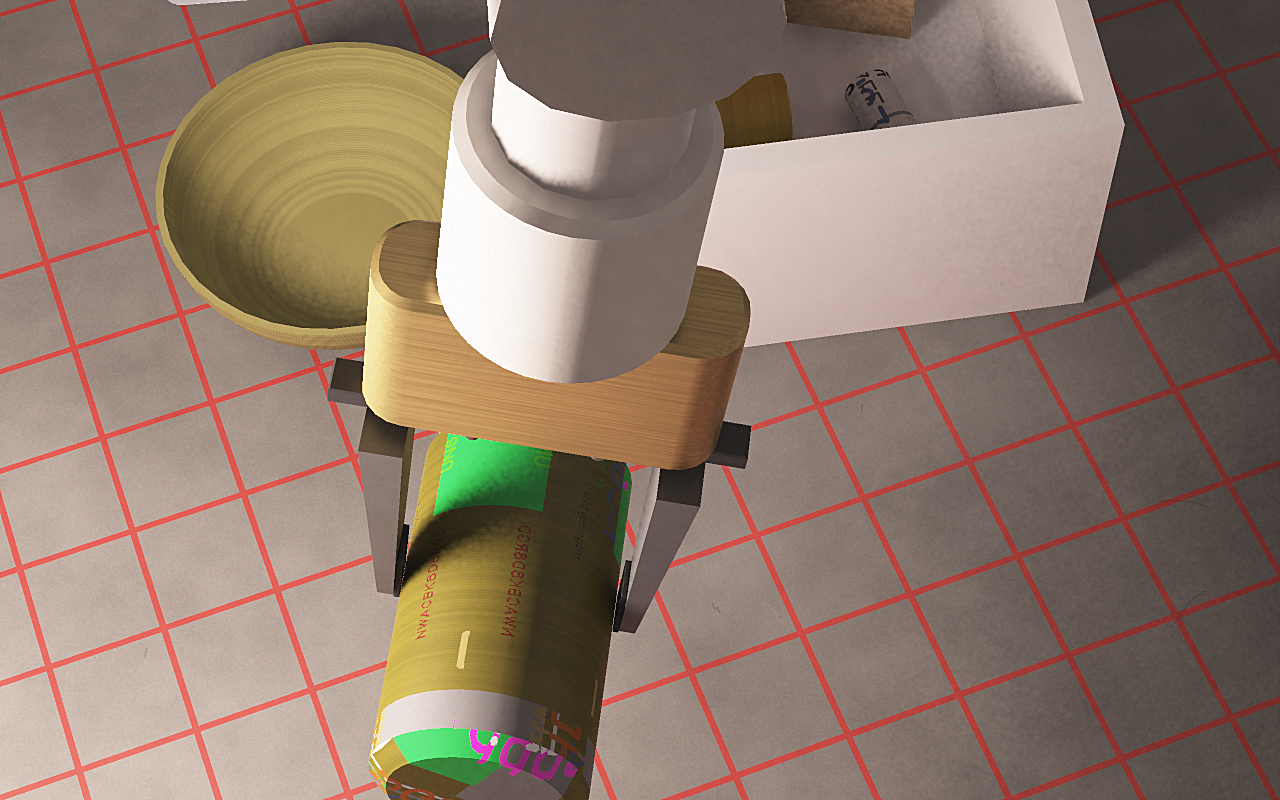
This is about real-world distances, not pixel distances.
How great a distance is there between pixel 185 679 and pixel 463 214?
436 mm

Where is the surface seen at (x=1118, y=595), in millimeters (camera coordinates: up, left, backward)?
(-75, -183, -1019)

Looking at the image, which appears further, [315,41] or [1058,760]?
[315,41]

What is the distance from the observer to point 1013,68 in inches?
43.43

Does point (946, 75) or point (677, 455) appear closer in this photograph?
point (677, 455)

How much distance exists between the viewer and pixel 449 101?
43.21 inches

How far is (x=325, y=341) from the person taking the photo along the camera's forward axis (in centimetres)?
103.2

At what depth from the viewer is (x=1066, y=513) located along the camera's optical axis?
1037 mm

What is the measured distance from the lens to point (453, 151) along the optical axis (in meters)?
0.612

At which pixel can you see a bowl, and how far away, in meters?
(304, 184), 1.117 meters

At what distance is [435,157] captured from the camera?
111.0 centimetres

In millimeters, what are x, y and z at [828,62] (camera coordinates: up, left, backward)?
(145, -81, -1149)

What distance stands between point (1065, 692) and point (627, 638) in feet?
0.543

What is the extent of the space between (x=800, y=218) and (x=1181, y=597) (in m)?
0.205

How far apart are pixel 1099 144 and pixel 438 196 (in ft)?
0.919

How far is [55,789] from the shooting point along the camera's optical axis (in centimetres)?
98.5

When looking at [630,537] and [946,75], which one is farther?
[946,75]

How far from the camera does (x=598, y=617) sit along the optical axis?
0.786 m
